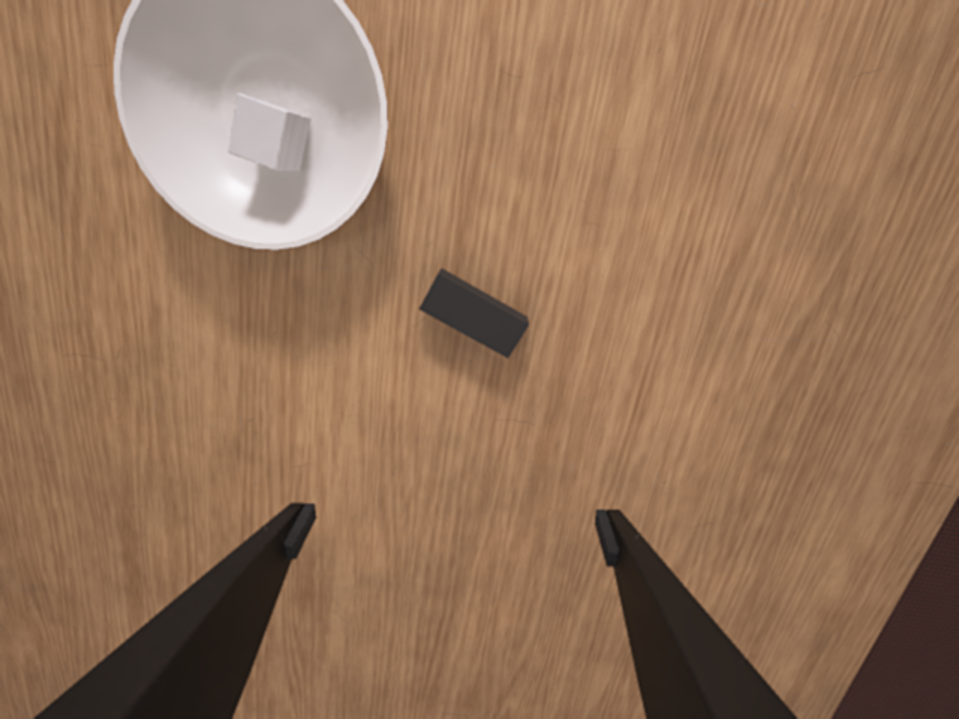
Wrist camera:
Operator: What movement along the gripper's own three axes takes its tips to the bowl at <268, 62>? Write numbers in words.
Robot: left by eleven centimetres; up by thirteen centimetres; forward by twenty-one centimetres
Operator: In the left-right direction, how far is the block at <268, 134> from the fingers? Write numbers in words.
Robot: left by ten centimetres
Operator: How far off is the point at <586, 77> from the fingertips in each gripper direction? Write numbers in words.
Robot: right by six centimetres; up by twelve centimetres; forward by twenty-one centimetres
